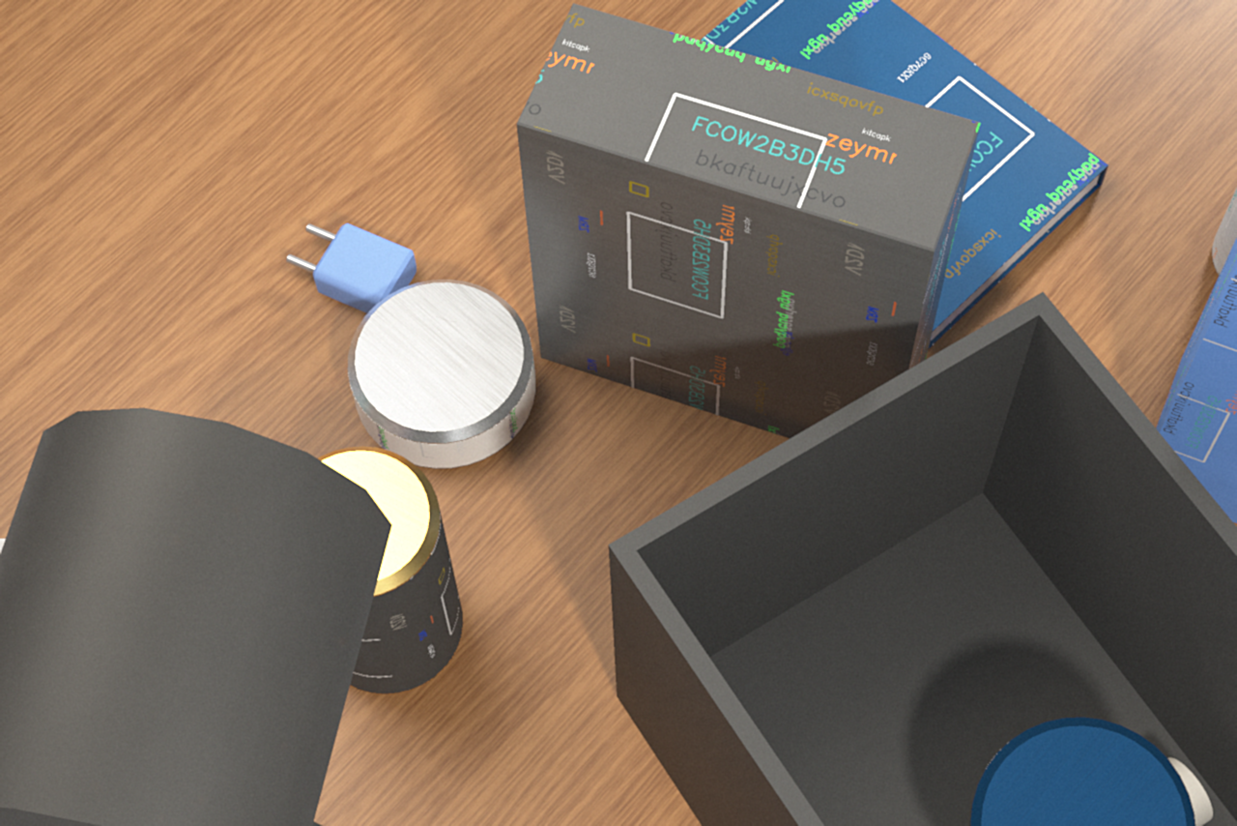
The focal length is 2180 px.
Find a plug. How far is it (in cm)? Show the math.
Pixel: (359, 267)
Edge pixels: (336, 299), (365, 231)
Apparent span = √((365 - 336)² + (299 - 231)²) = 74 px
Real span ≈ 3.6 cm
Distance from the camera = focal length · real span / apparent span = 2180 · 3.6 / 74 = 106.1 cm
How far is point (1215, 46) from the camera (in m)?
1.109
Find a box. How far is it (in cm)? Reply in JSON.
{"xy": [733, 222], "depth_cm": 86.5}
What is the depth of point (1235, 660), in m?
0.848
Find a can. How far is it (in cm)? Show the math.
Pixel: (442, 373)
Edge pixels: (424, 281), (460, 465)
Apparent span = √((460 - 424)² + (465 - 281)²) = 187 px
Real span ≈ 8.8 cm
Distance from the camera = focal length · real span / apparent span = 2180 · 8.8 / 187 = 102.6 cm
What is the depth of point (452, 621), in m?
0.941
